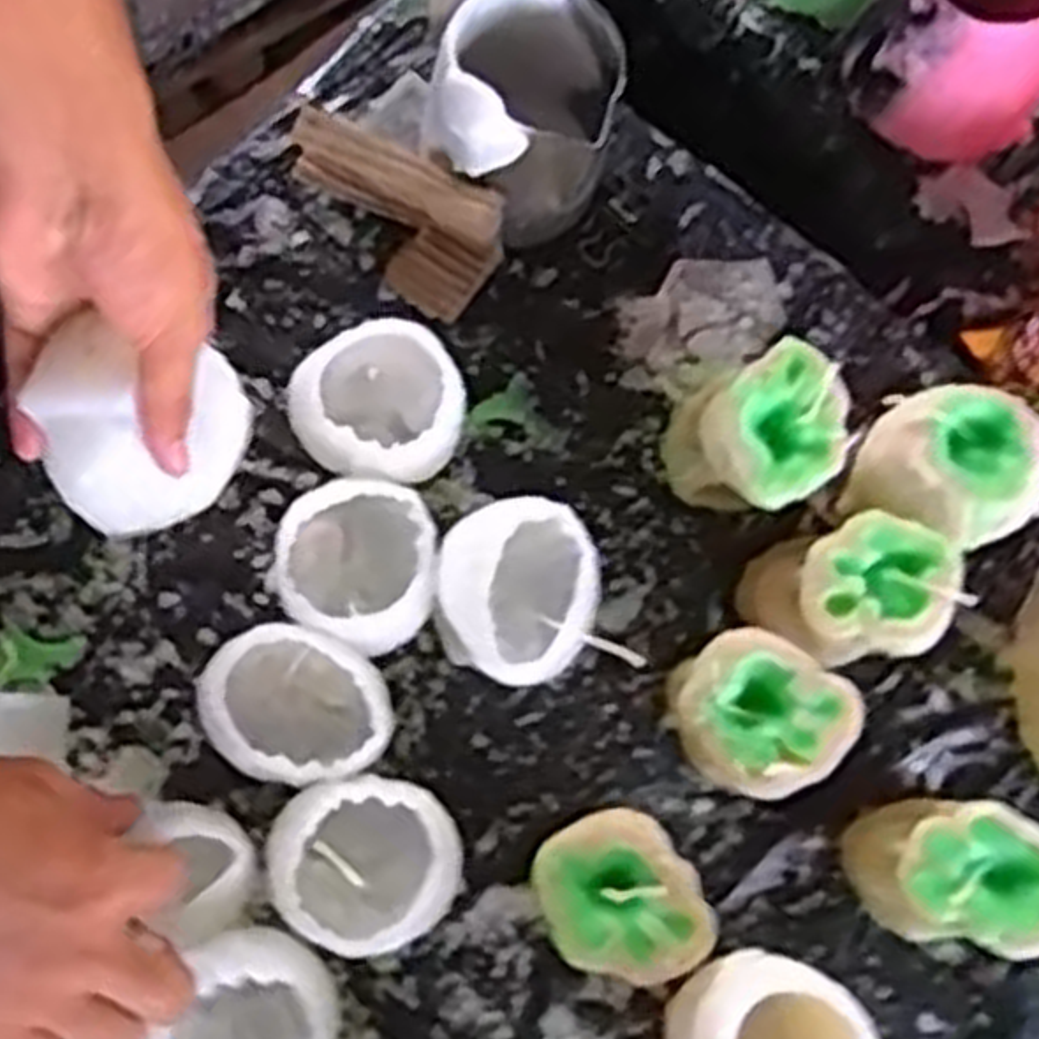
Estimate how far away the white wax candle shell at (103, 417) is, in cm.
55.4
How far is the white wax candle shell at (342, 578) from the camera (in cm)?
63.3
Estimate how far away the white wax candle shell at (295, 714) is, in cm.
61.0
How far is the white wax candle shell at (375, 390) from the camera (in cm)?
65.2
